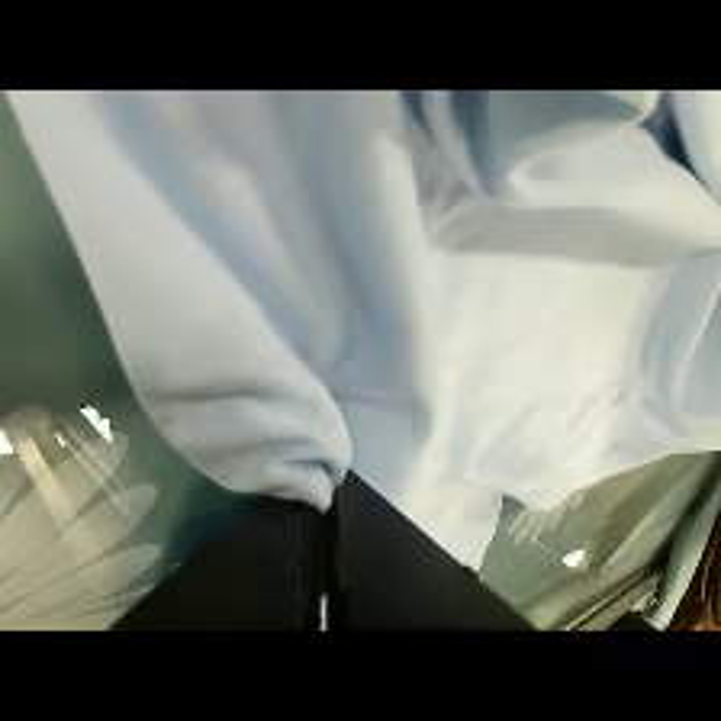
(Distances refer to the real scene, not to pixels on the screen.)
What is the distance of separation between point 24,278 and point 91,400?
1.24 inches

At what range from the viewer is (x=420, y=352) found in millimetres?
221

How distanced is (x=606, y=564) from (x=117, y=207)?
483 mm

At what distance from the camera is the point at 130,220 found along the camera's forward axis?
0.446 ft

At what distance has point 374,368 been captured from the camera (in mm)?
215

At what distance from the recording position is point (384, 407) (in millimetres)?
228

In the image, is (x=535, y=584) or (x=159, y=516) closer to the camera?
(x=159, y=516)

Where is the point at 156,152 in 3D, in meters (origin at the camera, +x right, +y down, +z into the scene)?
(-0.032, -0.039, 0.135)

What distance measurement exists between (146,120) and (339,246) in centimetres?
6.2

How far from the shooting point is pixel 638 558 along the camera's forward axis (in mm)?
593

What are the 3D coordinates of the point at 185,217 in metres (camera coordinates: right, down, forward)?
(-0.028, -0.029, 0.146)

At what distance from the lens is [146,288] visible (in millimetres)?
144

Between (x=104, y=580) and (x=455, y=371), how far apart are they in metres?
0.125

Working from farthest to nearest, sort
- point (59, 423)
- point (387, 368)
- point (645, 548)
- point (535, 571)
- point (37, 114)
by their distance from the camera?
1. point (645, 548)
2. point (535, 571)
3. point (387, 368)
4. point (59, 423)
5. point (37, 114)

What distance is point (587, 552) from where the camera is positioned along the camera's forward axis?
1.564 feet

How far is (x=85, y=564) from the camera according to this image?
17.3 cm

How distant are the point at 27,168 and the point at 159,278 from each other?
0.107 feet

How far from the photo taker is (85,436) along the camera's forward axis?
15.5cm

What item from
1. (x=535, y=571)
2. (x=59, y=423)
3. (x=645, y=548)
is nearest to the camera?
(x=59, y=423)

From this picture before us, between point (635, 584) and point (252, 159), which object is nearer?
point (252, 159)

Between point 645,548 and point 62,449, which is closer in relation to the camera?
point 62,449

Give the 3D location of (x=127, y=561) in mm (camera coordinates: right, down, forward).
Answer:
(-49, 45, 183)

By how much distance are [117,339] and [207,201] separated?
0.032 meters
